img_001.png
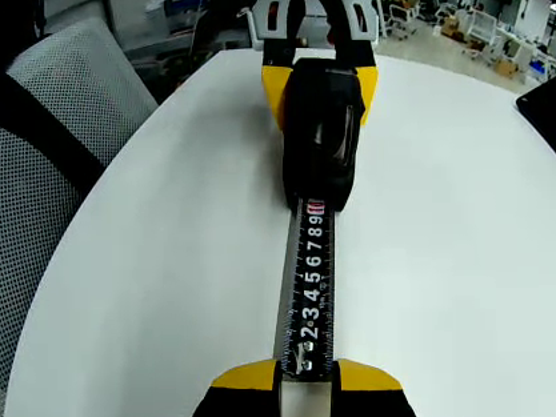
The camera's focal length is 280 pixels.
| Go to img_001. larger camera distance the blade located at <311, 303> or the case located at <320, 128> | case |
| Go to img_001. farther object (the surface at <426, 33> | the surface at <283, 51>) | surface at <426, 33> |
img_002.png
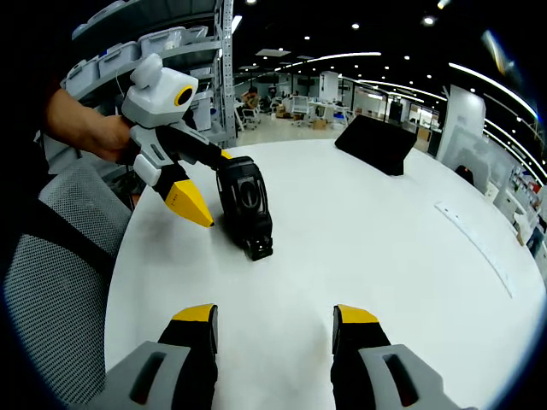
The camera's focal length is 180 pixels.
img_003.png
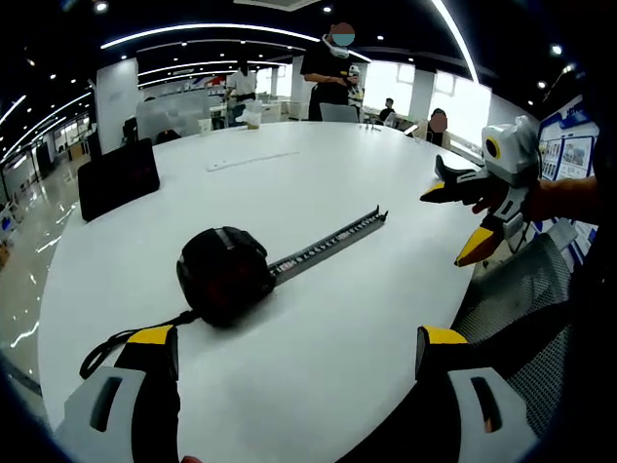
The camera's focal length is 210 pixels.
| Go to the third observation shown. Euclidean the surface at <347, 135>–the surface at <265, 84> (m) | 6.603 |
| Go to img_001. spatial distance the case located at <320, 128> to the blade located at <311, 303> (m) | 0.094 |
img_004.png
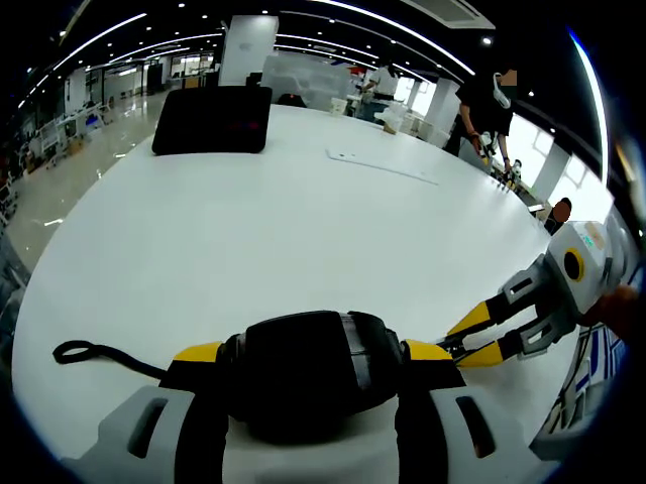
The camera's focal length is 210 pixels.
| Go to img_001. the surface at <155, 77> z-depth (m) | 1.347 |
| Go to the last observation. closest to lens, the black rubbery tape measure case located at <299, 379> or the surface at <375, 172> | black rubbery tape measure case located at <299, 379> |
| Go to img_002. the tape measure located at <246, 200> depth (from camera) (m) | 0.173 |
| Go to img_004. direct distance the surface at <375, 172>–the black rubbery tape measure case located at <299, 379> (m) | 0.427 |
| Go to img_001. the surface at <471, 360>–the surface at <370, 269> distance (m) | 0.083 |
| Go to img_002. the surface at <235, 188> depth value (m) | 0.172 |
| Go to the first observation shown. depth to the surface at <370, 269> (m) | 0.155 |
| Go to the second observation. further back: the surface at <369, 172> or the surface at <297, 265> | surface at <369, 172> |
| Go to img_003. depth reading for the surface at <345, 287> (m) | 0.237 |
